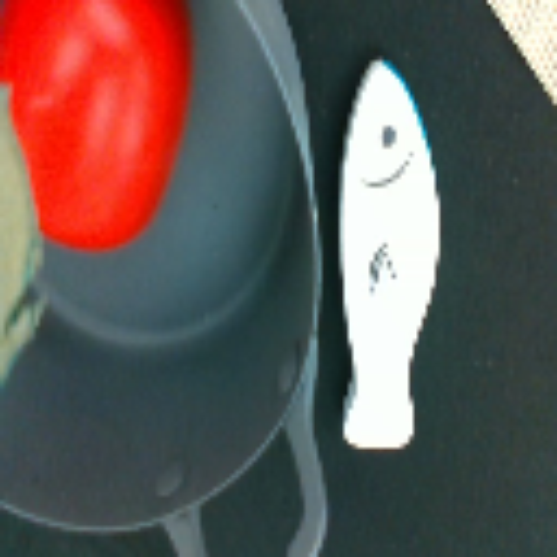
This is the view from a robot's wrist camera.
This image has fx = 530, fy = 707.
[request] Along the viewing direction, how far away is the spot at (202, 84)? Round it.
[reply] Approximately 16 centimeters.
[request] distance camera the spot at (154, 306)
Round it.
[reply] Approximately 18 centimeters.
[request] What distance separates the spot at (432, 502) from the camera? Round it.
[reply] Approximately 22 centimeters.
[request] Estimate how far the spot at (424, 206) lies from the spot at (432, 502) in the physical scene. Round it.
[reply] Approximately 10 centimeters.
